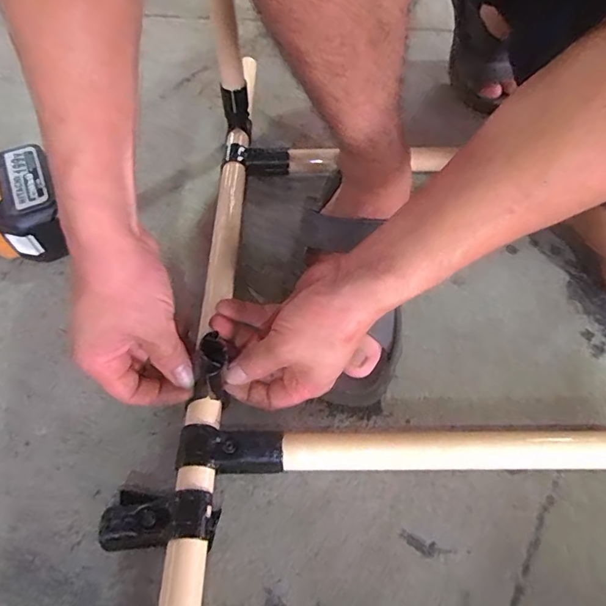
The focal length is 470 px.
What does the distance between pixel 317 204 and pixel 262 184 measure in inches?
3.27

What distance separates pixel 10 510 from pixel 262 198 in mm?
393

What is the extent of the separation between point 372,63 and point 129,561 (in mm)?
392

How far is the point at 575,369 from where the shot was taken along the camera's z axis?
429 mm

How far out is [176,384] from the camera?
1.200 ft

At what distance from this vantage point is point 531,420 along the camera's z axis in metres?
0.40

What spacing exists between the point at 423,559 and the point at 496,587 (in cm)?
5.2

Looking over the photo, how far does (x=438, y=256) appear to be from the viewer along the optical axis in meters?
0.31

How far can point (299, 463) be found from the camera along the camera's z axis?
1.169 ft

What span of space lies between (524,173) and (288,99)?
1.460 ft

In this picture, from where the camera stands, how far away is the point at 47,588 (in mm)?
341

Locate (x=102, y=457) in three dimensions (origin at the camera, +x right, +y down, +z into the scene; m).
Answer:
(-0.166, 0.128, 0.391)

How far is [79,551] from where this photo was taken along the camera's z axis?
353 millimetres

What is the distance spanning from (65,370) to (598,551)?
461mm

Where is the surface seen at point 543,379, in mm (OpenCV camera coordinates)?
(216, 69, 425)

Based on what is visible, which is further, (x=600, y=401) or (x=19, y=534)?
(x=600, y=401)

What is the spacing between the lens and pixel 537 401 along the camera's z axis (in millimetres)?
410

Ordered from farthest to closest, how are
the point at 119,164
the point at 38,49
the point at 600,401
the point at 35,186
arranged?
the point at 35,186, the point at 600,401, the point at 119,164, the point at 38,49

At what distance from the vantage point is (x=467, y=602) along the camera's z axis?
327 mm

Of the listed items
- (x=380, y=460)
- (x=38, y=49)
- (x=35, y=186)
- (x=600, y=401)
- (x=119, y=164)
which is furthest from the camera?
(x=35, y=186)

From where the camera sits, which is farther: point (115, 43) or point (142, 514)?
point (142, 514)

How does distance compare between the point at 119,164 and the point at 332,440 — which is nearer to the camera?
the point at 119,164

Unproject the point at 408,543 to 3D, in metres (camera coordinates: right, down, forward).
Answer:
(0.078, 0.177, 0.349)
